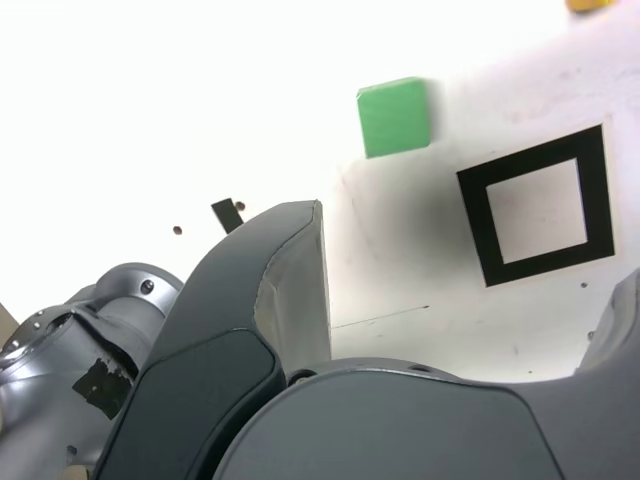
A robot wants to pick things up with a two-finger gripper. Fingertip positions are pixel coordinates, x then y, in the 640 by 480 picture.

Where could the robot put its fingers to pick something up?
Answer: [[346, 121], [439, 103]]

